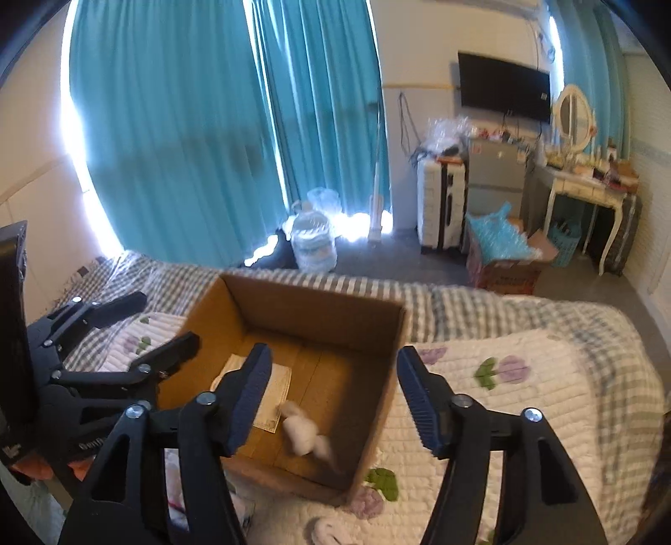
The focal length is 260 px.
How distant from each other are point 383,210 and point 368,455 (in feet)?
6.510

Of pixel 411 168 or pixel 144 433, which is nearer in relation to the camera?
pixel 144 433

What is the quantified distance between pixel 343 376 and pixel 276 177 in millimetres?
2024

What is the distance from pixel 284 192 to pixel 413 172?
3.583 feet

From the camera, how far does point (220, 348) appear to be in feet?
0.997

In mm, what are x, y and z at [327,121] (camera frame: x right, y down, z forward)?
(-56, -1241, 1741)

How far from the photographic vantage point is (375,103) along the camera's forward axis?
1.599 meters

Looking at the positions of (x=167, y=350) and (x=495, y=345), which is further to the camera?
(x=495, y=345)

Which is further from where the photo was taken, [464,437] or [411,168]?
[411,168]

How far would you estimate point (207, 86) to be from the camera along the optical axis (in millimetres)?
1094

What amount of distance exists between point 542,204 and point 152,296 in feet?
6.831

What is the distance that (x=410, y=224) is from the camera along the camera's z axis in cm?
202.3

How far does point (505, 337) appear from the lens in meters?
0.288

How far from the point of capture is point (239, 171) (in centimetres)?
156.6

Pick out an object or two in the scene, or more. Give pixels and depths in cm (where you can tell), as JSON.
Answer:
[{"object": "folded white cloth", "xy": [275, 394], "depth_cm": 28.4}, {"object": "floral quilt", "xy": [524, 403], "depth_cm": 20.6}, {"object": "open cardboard box", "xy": [310, 306], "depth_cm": 27.7}, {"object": "water jug", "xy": [315, 243]}]

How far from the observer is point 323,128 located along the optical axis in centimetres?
178.1

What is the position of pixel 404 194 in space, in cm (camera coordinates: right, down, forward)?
(54.1, -67.7, 188.9)

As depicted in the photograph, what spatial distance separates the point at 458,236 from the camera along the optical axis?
1.558 m
